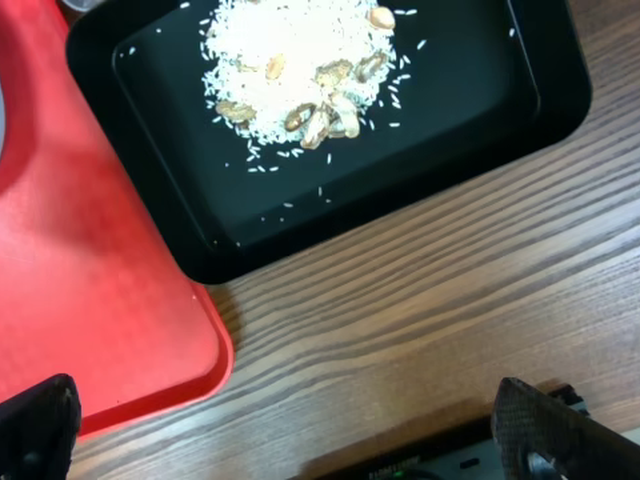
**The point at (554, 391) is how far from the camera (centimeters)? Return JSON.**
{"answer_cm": 35.1}

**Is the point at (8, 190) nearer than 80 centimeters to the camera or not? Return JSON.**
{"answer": true}

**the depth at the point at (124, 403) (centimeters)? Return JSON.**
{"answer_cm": 36.6}

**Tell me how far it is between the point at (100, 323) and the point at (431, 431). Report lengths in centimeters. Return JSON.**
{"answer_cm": 28.9}

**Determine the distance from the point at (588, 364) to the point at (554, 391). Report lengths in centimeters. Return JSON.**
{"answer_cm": 3.3}

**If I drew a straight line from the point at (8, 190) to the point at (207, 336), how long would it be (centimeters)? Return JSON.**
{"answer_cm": 19.2}

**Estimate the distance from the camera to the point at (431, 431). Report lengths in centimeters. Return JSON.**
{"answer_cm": 36.6}

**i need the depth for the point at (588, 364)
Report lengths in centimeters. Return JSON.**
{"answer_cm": 34.4}

